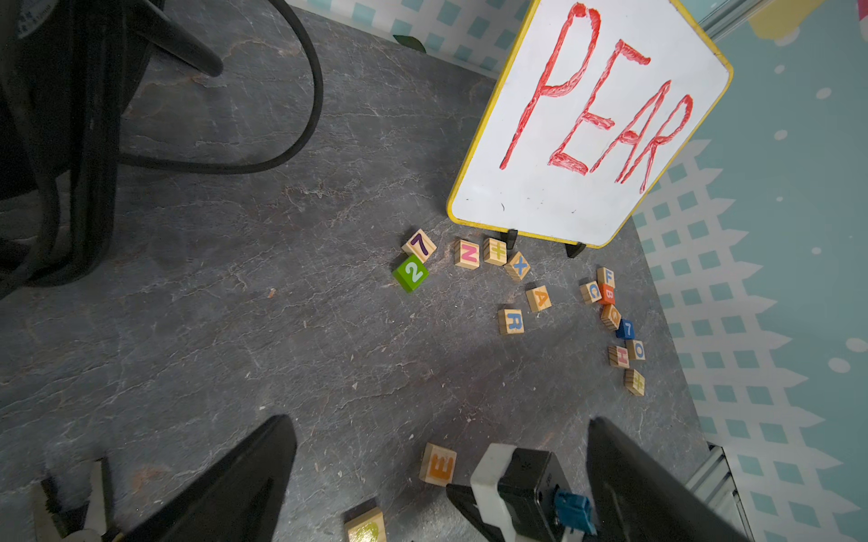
1. Should the hand be moved left or right to match up with the whiteboard at pixel 628,93? Answer in a sentence.
Measured against the claw, the whiteboard at pixel 628,93 lies right.
2. The whiteboard at pixel 628,93: how far in front of the fingers, along the direction the hand points? Answer in a sentence.
The fingertips would come level with the whiteboard at pixel 628,93 after a forward move of 34.2 centimeters.
3. I want to touch the block at pixel 438,458. How should I move, in my own frame? Answer in a sentence.
Along the gripper's own axes, the block at pixel 438,458 is offset from the fingertips by 0.1 centimeters right, 20.8 centimeters down and 12.3 centimeters forward.
